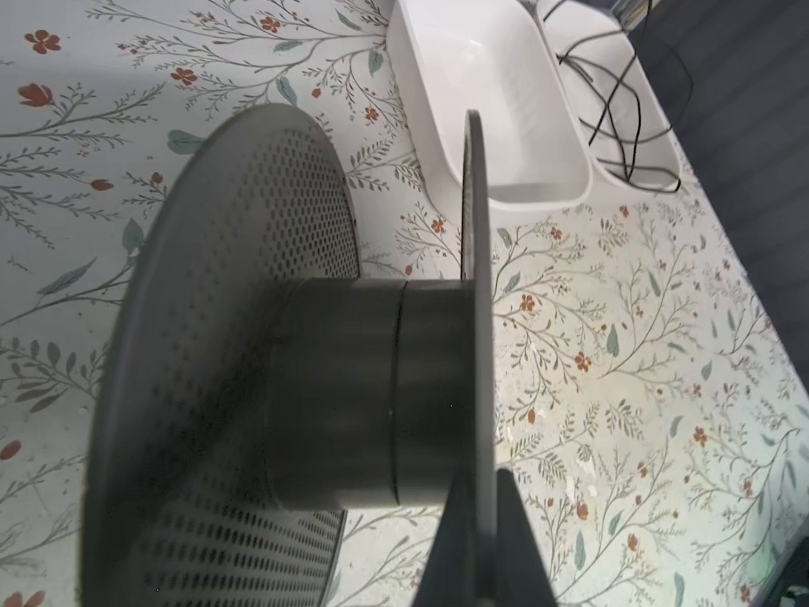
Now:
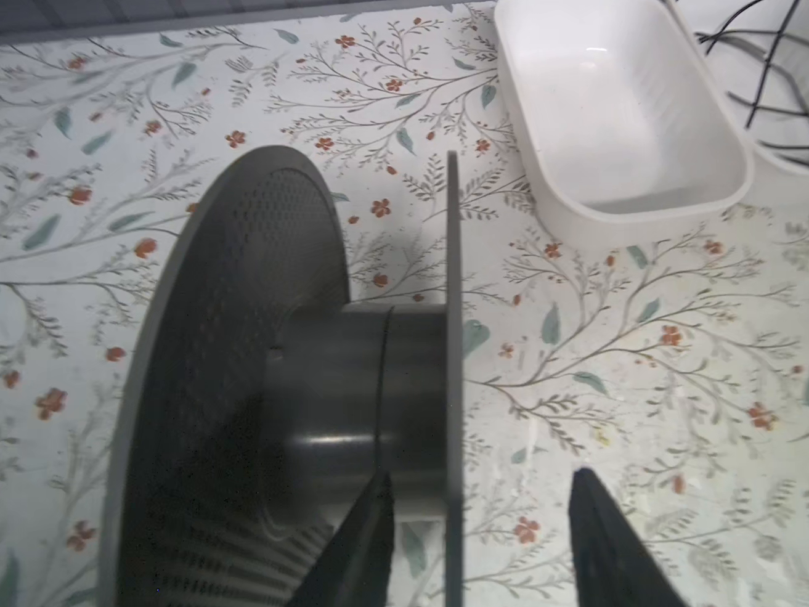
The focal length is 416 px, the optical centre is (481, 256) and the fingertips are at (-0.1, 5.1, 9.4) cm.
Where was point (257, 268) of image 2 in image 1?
[258, 239]
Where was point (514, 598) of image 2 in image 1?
[413, 526]
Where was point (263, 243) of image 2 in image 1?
[265, 211]
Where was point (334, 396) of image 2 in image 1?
[347, 376]
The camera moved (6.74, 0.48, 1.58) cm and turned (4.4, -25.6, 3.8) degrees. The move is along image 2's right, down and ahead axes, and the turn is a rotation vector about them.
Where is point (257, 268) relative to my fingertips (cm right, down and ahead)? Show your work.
Same point in image 1: (258, 239)
Lens distortion: small
Without the rotation = (258, 239) rotated by (-4.4, 25.6, -3.8) degrees = (462, 279)
Disparity in x = 462 - 257 = 205 px
Pixels from centre = 462 - 481 = -19 px
Depth = (focal length · move right - pixels from centre · move ahead) / disparity = (416 · 6.74 - (-19) · 1.58) / 205 = (2803.84 - (-30.02)) / 205 = 2833.86 / 205 = 13.8 cm
Right of the camera = (x - centre x) · depth / focal length = (257 - 481) · 13.8 / 416 = -7.4 cm
Down from the camera = (y - centre y) · depth / focal length = (268 - 256) · 13.8 / 416 = 0.4 cm
Offset = (right, down, depth) - fingertips = (-7.4, 0.4, 13.8) - (-0.1, 5.1, 9.4) = (-7.3, -4.7, 4.4) cm
Is that point where the fingertips would close? no
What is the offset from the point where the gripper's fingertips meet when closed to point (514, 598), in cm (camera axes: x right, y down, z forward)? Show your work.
Same point in image 1: (413, 526)
Lens distortion: small
Without the rotation = (413, 526) rotated by (-4.4, 25.6, -3.8) degrees = (626, 584)
Disparity in x = 626 - 514 = 112 px
Pixels from centre = 626 - 481 = 145 px
Depth = (focal length · move right - pixels from centre · move ahead) / disparity = (416 · 6.74 - 145 · 1.58) / 112 = (2803.84 - 229.1) / 112 = 2574.74 / 112 = 23.0 cm
Right of the camera ≈ 1.8 cm
Down from the camera ≈ 17.7 cm
Offset = (right, down, depth) - fingertips = (1.8, 17.7, 23.0) - (-0.1, 5.1, 9.4) = (1.9, 12.6, 13.6) cm
Is that point where the fingertips would close? no
